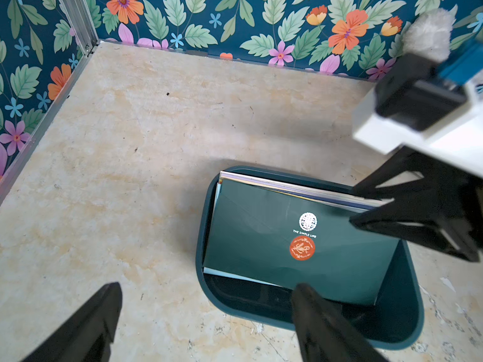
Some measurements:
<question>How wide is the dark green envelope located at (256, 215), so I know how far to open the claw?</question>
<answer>10.0 cm</answer>
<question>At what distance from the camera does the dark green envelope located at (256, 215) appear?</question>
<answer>23.7 cm</answer>
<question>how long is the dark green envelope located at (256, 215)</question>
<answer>20.3 cm</answer>
